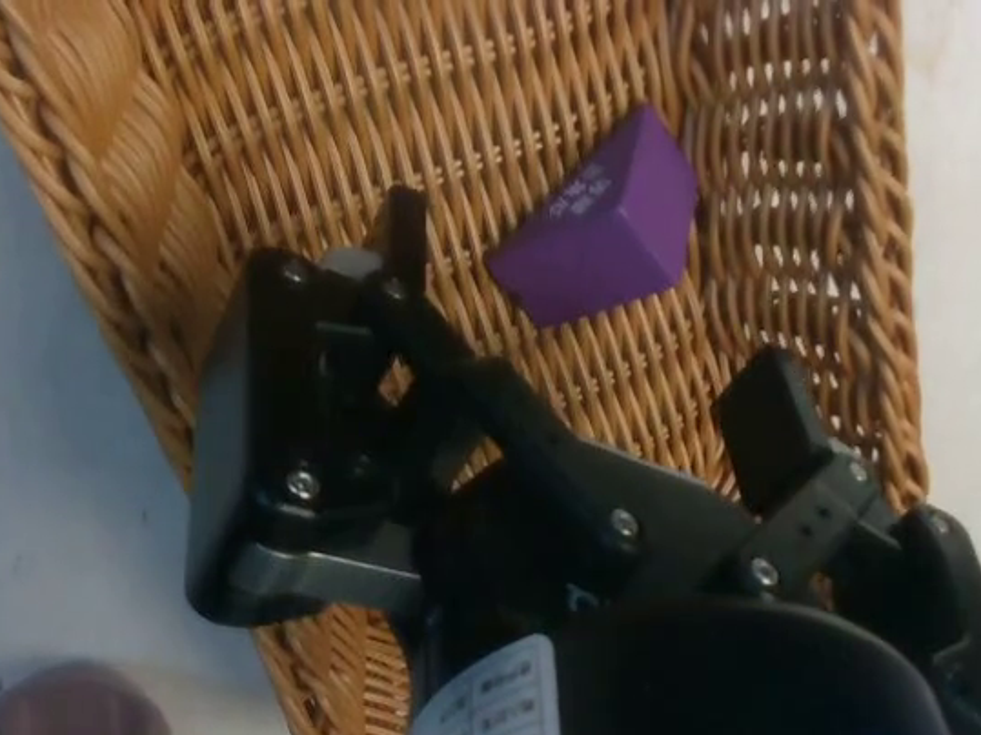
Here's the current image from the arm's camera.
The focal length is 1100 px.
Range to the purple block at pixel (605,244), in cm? 28
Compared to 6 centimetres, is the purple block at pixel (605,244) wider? No
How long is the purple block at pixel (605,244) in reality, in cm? 6
